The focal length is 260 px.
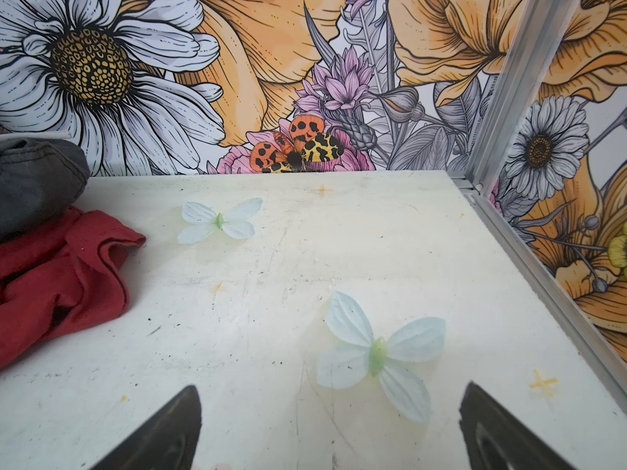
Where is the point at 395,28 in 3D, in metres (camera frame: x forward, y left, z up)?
(0.340, -0.106, 0.244)

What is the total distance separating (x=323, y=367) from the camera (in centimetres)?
20.0

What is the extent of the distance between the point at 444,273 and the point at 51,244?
0.384m

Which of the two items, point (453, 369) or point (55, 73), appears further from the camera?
point (55, 73)

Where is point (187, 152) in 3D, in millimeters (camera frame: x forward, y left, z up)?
(441, 199, 122)

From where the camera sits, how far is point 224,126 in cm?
41.7

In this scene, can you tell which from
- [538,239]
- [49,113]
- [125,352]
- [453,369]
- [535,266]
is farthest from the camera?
[49,113]

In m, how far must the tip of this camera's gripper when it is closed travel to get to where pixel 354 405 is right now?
0.107

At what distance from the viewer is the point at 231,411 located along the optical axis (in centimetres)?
18.1

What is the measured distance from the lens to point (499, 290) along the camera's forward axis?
9.65 inches

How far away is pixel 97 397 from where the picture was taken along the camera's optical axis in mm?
193

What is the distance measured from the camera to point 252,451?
163 millimetres

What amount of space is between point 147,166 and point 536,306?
0.555m

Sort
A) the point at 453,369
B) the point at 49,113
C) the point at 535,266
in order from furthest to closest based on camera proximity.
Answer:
the point at 49,113 > the point at 535,266 > the point at 453,369

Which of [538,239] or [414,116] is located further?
[414,116]

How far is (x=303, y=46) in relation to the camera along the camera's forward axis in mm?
354

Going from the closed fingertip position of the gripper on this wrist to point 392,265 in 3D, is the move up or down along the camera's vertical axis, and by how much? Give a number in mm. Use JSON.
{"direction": "up", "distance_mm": 23}

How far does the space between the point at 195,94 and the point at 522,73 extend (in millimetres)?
447

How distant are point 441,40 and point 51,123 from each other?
55.8 centimetres

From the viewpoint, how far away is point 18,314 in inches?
8.11

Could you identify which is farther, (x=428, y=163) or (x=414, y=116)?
(x=428, y=163)

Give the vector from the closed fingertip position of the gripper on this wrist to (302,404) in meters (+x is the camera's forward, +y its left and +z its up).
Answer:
(0.090, 0.012, -0.057)

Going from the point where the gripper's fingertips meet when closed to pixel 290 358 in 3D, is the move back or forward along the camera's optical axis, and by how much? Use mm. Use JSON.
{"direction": "forward", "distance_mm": 114}

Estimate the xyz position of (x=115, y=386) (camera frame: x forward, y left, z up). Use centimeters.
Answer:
(19.7, 14.4, -10.4)

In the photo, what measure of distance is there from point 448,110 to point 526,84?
9.6 cm

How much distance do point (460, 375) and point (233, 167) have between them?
417 mm

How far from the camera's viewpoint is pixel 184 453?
82 mm
